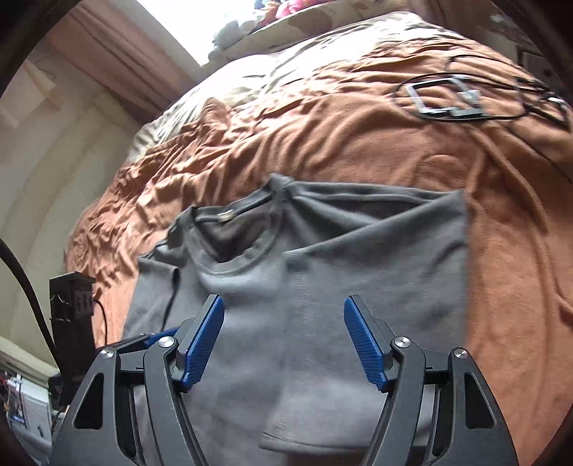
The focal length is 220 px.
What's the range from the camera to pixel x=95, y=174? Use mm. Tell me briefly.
From the lens, pixel x=95, y=174 is about 991 millimetres away.

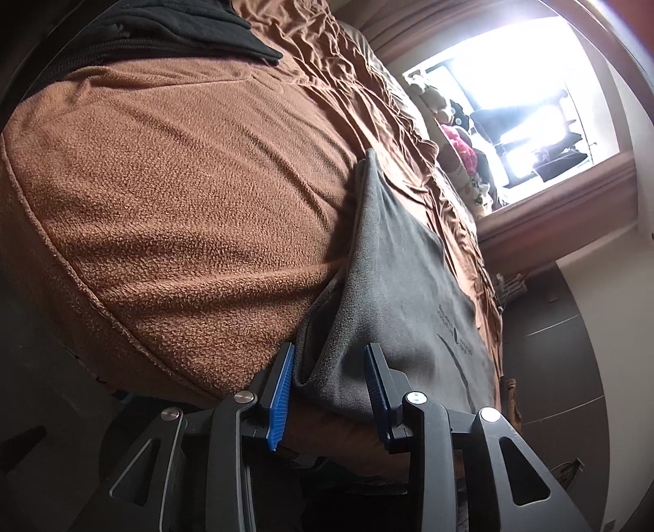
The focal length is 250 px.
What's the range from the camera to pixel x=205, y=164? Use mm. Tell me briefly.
From the lens, pixel x=205, y=164 is about 119 millimetres away.

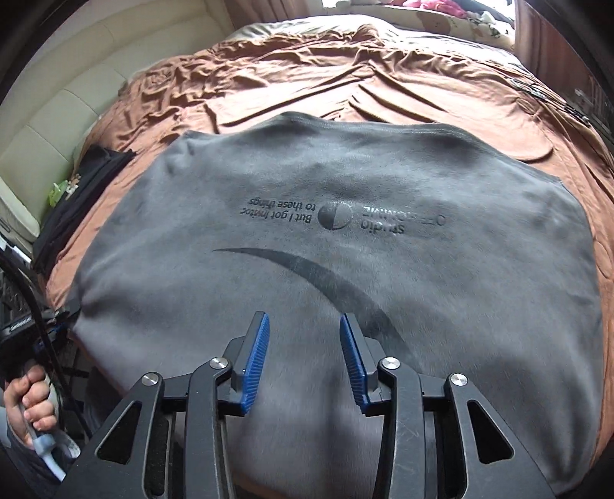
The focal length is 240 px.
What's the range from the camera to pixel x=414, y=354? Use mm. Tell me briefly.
From the lens, pixel x=414, y=354 is about 121 millimetres away.

